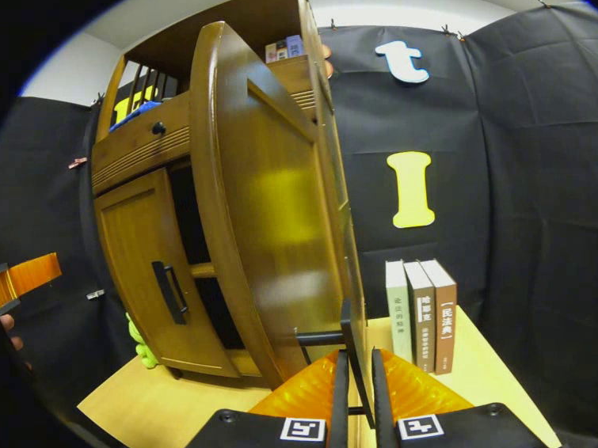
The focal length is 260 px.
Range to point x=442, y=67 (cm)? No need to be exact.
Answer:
78 centimetres
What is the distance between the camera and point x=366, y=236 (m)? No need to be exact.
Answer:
0.92 metres
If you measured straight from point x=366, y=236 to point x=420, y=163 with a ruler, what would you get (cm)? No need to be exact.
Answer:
38 centimetres
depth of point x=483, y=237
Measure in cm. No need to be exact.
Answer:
86 centimetres
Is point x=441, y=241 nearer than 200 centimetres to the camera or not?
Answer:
yes
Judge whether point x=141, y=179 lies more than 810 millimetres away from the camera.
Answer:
no
